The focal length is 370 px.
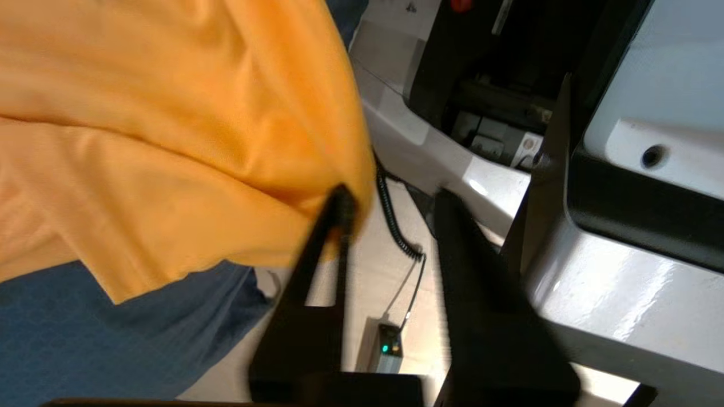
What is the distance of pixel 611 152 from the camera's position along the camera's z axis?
0.195 meters

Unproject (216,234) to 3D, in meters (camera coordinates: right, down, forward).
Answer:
(-0.061, 0.013, 0.156)

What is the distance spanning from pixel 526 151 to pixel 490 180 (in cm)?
6.8

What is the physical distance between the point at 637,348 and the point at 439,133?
0.347 meters

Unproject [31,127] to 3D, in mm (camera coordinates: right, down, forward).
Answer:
(-134, -31, 150)

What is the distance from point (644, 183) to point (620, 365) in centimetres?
10.4

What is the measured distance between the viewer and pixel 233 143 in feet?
0.522

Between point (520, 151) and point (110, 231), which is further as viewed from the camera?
point (520, 151)

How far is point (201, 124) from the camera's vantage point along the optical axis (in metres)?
0.160

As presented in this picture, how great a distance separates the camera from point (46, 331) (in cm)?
18.7

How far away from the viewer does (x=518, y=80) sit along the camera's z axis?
49.2 centimetres

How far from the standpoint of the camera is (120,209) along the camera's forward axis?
0.512 feet

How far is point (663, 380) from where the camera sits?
0.210 metres

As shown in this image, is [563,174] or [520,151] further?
[520,151]

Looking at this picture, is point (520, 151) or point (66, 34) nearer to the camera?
point (66, 34)

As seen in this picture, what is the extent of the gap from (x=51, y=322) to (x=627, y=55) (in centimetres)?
31.5

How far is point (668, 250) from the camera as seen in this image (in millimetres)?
182

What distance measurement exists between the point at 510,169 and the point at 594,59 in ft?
1.088

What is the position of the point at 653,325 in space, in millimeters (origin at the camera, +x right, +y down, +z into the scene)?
(154, 65, 194)

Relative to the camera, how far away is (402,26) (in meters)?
0.459

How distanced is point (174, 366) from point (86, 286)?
0.112m
